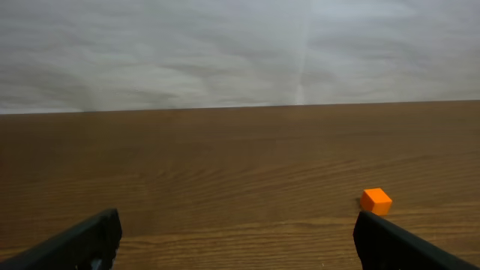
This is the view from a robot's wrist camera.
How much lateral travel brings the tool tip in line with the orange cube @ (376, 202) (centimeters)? right: 17.5
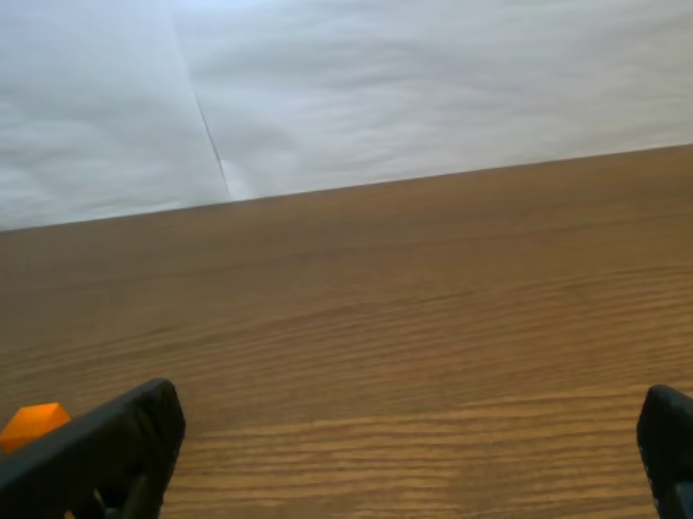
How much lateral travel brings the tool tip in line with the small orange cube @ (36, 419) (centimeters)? left: 24.7
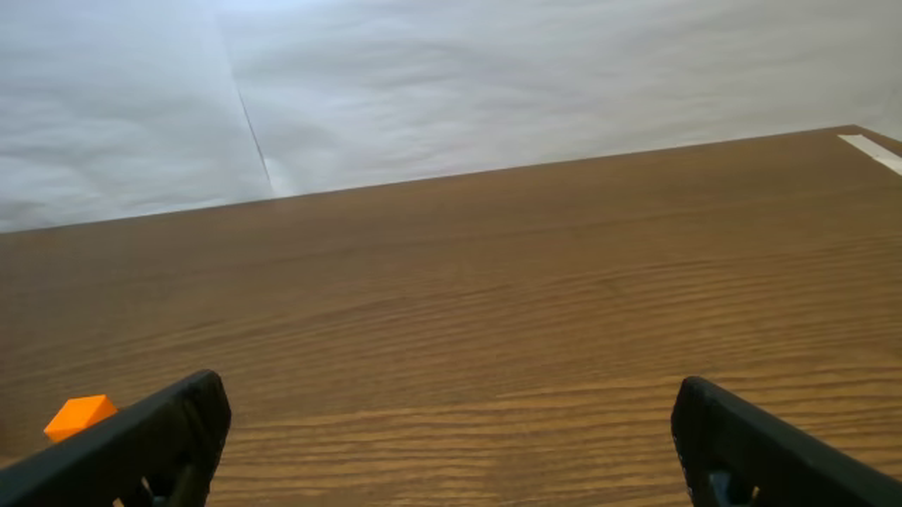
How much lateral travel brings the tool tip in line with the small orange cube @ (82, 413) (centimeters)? left: 24.9
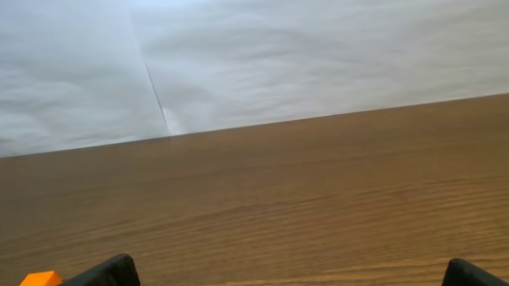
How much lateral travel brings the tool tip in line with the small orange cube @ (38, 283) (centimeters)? left: 25.0
